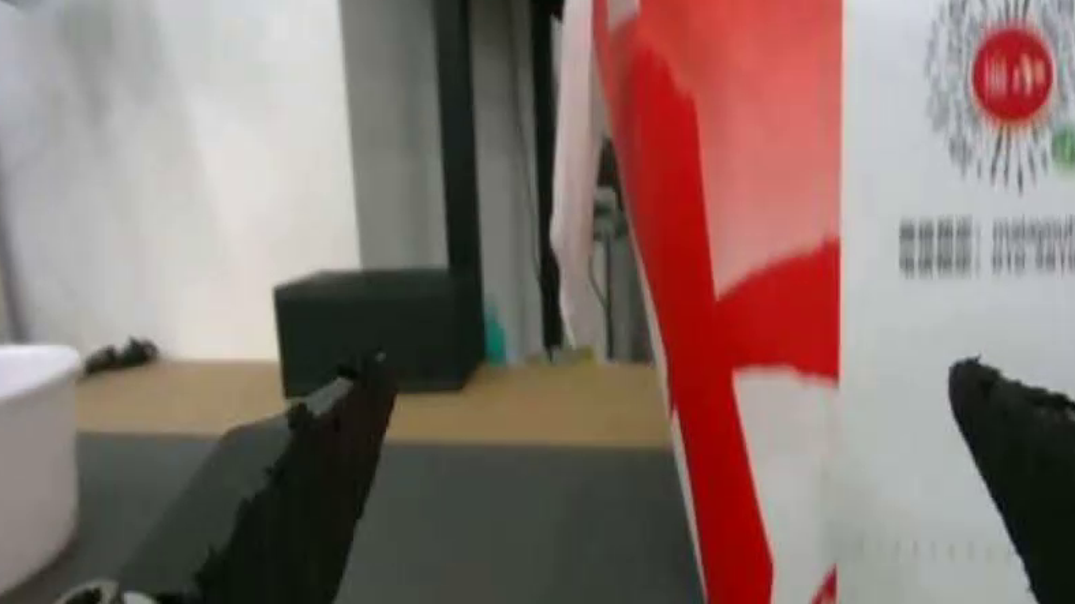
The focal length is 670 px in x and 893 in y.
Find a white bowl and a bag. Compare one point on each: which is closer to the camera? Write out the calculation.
White bowl: at (12, 518), depth ≈ 38.6 cm
Bag: at (895, 107), depth ≈ 17.9 cm
Depths: 17.9 < 38.6
Answer: bag
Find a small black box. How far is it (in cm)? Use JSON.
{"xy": [412, 314], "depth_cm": 72.1}
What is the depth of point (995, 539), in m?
0.19
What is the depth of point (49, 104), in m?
0.90
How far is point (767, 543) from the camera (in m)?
0.20
